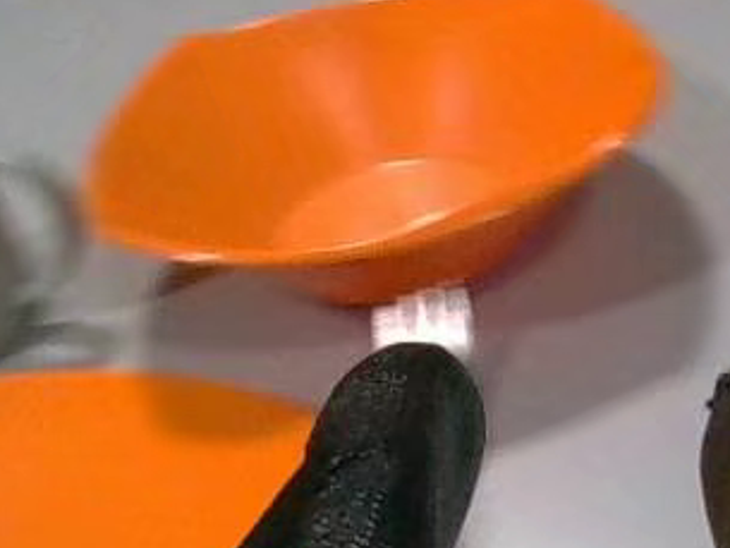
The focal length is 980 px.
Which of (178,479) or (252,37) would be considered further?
(252,37)

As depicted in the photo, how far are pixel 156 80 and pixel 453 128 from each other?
111 millimetres

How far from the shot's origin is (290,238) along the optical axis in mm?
364

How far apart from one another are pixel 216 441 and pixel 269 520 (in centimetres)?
21.2

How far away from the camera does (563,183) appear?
0.264 m

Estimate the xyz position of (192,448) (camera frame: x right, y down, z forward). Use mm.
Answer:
(-48, 49, 280)

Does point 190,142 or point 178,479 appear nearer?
point 178,479

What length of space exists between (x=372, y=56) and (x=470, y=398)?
31.9 centimetres

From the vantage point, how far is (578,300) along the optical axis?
306mm

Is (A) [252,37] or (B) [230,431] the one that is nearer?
(B) [230,431]

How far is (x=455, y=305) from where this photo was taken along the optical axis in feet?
1.005

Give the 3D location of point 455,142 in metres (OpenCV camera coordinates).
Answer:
(0.036, -0.051, 0.380)

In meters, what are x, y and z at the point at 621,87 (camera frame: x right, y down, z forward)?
(0.084, -0.061, 0.311)

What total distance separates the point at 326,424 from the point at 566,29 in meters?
0.297

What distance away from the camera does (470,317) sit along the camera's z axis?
0.307 m

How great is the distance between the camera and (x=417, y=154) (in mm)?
387

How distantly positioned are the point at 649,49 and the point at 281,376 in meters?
0.156

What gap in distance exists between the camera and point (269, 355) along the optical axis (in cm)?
31.5

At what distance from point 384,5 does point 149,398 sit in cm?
18.5

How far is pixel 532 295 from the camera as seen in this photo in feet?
1.026

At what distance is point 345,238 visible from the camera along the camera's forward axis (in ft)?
1.183
